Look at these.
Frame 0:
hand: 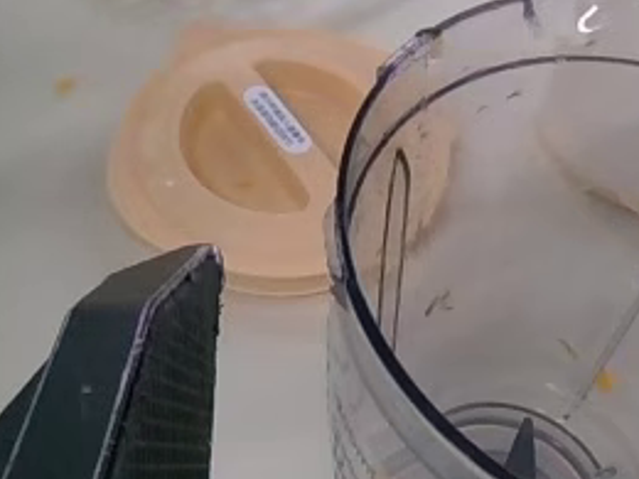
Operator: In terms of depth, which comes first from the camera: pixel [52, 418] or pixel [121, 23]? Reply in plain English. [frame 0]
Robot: Going with pixel [52, 418].
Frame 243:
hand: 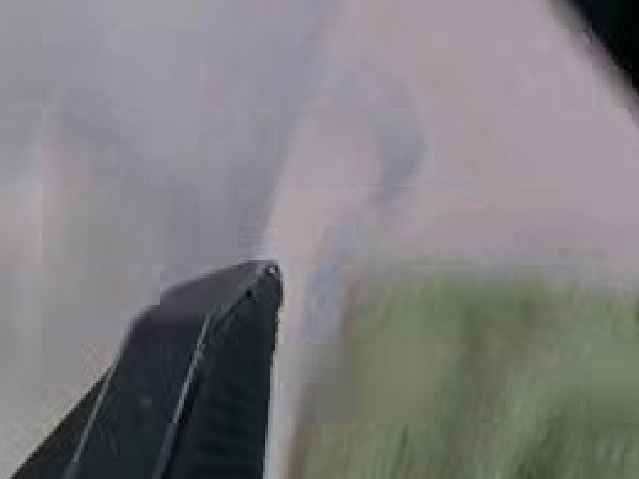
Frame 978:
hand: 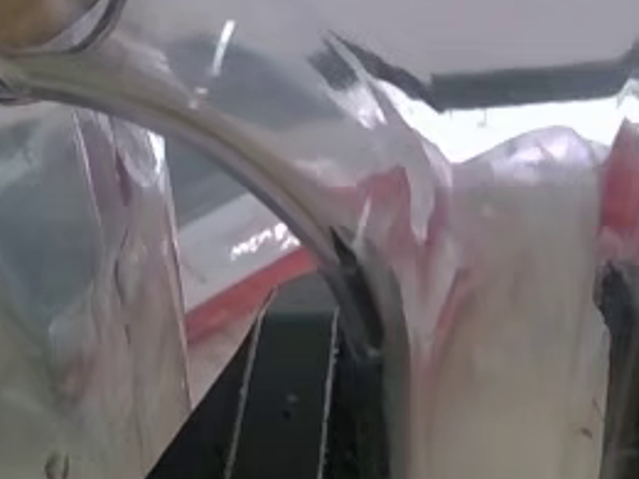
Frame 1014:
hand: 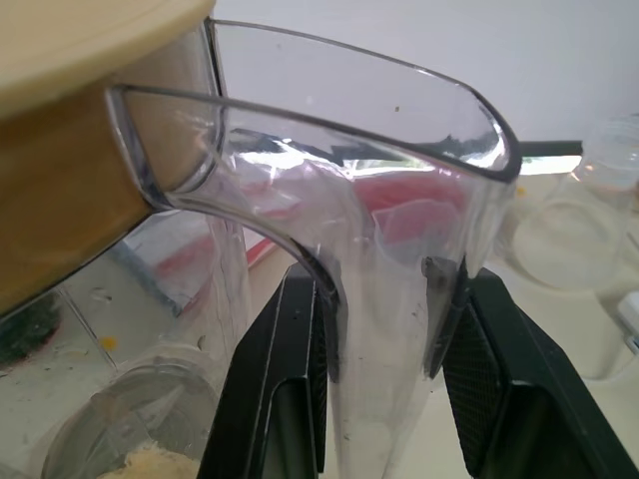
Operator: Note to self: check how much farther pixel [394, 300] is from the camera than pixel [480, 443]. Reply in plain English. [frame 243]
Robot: Just about 1.2 inches.
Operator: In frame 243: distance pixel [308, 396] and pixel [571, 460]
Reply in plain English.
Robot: Just about 2.4 inches.
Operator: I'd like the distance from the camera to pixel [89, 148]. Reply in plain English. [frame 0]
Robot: It's roughly 14.4 inches from the lens.
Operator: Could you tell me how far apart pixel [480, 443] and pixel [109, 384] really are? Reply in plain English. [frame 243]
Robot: approx 5.6 inches
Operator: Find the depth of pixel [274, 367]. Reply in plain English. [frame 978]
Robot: It's about 2.8 inches away.
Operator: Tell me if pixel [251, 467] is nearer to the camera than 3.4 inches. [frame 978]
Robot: yes
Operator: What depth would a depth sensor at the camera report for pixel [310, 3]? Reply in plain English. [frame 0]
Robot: Its depth is about 16.8 inches.
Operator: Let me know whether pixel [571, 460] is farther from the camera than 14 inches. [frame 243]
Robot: no
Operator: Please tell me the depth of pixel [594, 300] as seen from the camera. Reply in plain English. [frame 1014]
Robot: 14.8 inches, roughly.
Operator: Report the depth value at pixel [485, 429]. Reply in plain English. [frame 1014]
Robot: Around 2.5 inches.
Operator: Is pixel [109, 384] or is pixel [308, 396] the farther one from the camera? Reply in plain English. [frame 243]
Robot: Pixel [308, 396].
